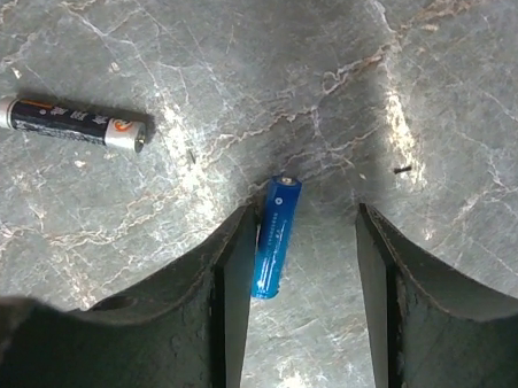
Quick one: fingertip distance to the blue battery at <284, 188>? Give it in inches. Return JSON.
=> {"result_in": 0.5}
